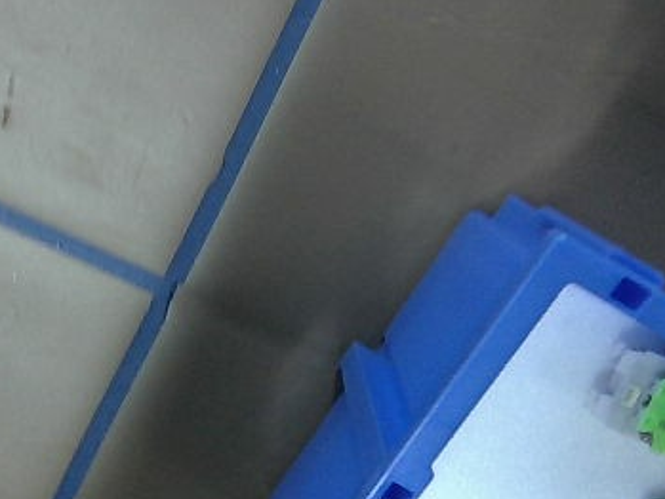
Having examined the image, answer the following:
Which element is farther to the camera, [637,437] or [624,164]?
[624,164]

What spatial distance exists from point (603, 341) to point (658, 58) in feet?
0.41

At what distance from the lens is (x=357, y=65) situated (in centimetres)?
38.9

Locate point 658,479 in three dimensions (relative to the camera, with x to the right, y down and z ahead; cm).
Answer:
(14.6, 10.4, 41.3)

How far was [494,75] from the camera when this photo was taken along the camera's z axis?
39.4cm

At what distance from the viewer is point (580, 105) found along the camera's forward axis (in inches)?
15.69

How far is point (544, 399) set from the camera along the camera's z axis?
1.338 feet

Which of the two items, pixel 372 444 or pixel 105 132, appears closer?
pixel 372 444

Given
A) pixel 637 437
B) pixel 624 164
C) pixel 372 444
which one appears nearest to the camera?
pixel 372 444

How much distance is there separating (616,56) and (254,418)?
0.23 meters

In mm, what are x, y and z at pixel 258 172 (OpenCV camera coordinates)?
(-34, -35, 397)

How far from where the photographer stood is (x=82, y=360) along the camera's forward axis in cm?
41.3

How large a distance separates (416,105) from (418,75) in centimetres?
1.3

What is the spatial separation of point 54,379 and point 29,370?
0.042ft

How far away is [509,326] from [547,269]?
20 mm

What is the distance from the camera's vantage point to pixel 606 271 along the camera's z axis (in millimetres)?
269

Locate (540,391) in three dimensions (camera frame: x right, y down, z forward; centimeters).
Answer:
(9.2, 6.4, 40.7)

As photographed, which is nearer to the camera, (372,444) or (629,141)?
(372,444)

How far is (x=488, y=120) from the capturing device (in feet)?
1.31

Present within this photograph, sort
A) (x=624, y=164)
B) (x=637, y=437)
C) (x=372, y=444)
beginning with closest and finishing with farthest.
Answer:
(x=372, y=444) < (x=637, y=437) < (x=624, y=164)

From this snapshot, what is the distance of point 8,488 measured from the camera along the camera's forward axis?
16.81 inches

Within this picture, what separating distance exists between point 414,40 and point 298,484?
204mm

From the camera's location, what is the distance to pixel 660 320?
0.27 meters
